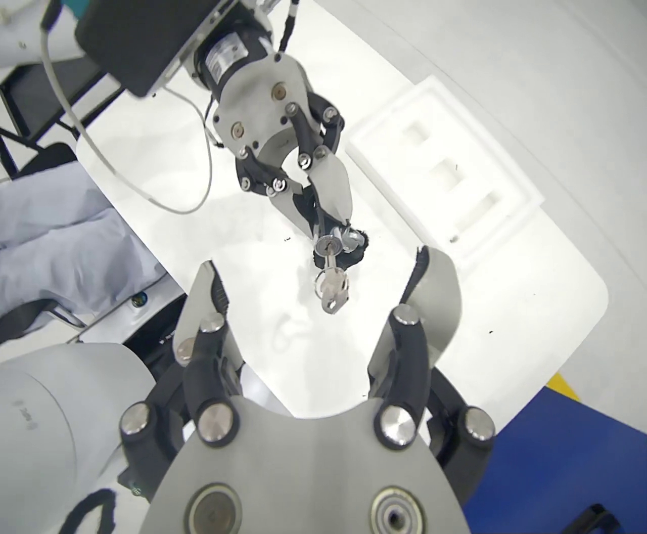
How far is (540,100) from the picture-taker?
1083mm

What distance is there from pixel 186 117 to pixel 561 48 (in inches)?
73.82

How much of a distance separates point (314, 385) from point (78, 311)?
629mm

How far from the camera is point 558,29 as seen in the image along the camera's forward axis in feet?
3.663

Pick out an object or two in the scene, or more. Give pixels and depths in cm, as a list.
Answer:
- white foam tray [444,191]: 42.8 cm

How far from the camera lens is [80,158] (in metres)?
0.476

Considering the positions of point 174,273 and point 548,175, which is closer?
point 174,273

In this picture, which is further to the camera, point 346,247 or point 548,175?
point 548,175

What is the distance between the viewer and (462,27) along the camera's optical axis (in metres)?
1.125

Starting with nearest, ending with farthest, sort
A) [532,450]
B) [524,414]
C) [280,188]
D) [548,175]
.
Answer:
[280,188] → [532,450] → [524,414] → [548,175]

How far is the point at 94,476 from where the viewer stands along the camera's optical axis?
0.282 metres

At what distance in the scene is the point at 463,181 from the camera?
1.406ft

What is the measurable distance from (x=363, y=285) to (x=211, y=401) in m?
0.402

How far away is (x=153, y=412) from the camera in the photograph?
0.068 meters

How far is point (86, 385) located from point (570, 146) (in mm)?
1859

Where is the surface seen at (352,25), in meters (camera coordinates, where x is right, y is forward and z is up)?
(0.177, 1.134, 1.118)

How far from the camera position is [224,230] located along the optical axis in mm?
462

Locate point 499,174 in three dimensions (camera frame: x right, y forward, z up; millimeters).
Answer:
(334, 424, 143)
